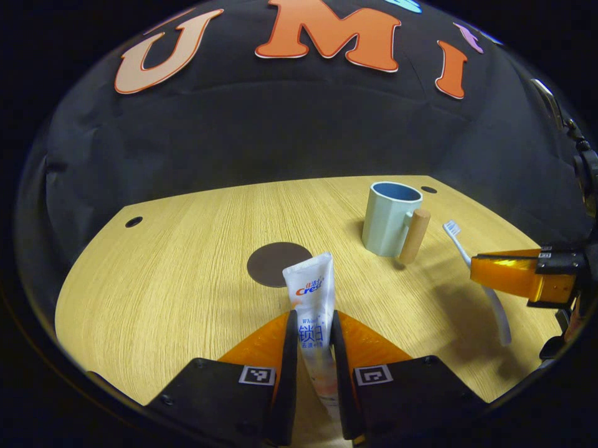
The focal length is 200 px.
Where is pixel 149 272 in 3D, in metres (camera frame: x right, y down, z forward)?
(-0.263, 0.093, 0.265)

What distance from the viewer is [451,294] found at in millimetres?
214

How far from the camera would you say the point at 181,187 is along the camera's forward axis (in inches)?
19.69

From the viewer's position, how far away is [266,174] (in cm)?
53.7

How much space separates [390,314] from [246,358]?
0.193m

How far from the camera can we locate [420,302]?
20.9 cm

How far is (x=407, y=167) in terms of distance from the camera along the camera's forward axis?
0.590m

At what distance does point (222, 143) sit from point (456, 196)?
2.411ft

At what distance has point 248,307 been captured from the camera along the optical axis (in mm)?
223

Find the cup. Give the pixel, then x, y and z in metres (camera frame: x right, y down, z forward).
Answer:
(392, 218), at (0.124, -0.010, 0.243)

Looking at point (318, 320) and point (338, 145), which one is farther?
point (338, 145)

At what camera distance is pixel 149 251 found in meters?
0.316

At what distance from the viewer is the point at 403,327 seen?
182 mm

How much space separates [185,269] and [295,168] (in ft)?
1.333

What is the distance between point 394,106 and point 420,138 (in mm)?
167

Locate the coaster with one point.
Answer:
[278,264]

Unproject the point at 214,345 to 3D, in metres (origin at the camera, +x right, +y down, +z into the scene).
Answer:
(-0.099, 0.155, 0.171)

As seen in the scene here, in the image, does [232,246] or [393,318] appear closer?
[393,318]

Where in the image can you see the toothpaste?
(311,305)

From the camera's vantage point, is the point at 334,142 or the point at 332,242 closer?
the point at 332,242
